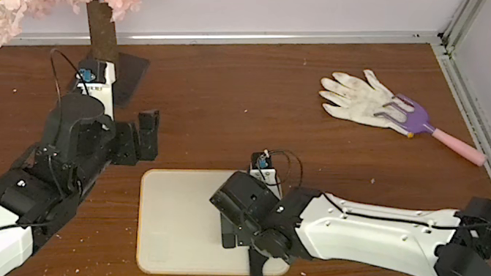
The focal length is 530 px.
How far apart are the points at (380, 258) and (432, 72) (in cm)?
75.8
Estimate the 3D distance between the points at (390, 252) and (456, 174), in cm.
57.6
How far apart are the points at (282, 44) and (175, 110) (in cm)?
29.7
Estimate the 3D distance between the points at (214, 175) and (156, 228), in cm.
14.9
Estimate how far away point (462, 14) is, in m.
1.191
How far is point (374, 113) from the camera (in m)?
1.096
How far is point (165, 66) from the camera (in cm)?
119.5
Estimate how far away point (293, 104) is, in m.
1.109
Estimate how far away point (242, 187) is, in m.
0.714
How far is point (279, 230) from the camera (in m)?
0.645
